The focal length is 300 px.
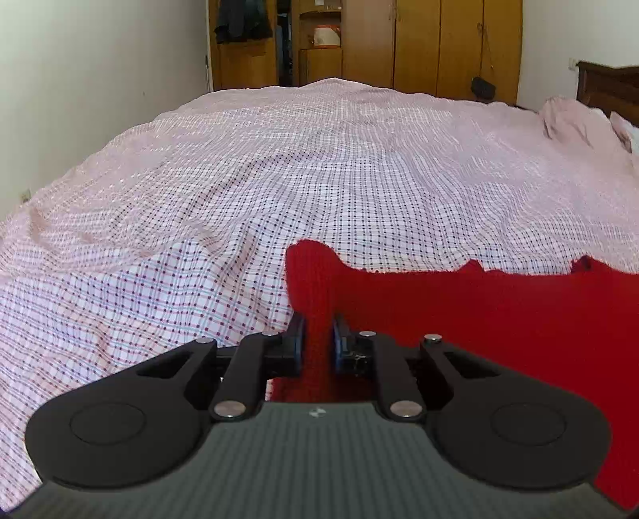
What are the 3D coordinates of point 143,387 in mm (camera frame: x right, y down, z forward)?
(-45, 34, 61)

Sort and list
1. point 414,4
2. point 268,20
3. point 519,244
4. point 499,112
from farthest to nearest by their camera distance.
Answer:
point 268,20 → point 414,4 → point 499,112 → point 519,244

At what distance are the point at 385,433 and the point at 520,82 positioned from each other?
3.125m

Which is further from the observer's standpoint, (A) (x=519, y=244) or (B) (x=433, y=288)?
(A) (x=519, y=244)

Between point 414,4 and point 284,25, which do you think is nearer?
point 414,4

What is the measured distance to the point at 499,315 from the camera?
17.6 centimetres

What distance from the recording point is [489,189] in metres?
0.345

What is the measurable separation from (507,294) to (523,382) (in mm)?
151

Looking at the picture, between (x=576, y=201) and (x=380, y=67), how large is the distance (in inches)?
95.83

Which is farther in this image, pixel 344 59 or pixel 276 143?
pixel 344 59

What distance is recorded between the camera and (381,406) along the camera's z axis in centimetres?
6.3

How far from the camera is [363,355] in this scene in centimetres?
9.9

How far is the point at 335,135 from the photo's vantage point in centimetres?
51.6

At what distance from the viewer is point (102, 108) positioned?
153.3 cm

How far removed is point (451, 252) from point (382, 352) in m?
0.183

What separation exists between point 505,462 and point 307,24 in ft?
11.243

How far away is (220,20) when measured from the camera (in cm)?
226.2

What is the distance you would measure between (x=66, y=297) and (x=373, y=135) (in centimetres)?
52.7

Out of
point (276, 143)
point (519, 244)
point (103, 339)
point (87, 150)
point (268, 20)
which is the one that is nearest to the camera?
point (103, 339)

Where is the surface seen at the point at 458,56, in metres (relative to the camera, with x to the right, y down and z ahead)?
(1.215, -1.722, 2.009)

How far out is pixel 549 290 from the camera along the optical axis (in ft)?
0.614

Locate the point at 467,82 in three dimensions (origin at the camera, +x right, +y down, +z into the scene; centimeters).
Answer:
(131.8, -152.1, 212.7)

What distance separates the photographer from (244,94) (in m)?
1.018
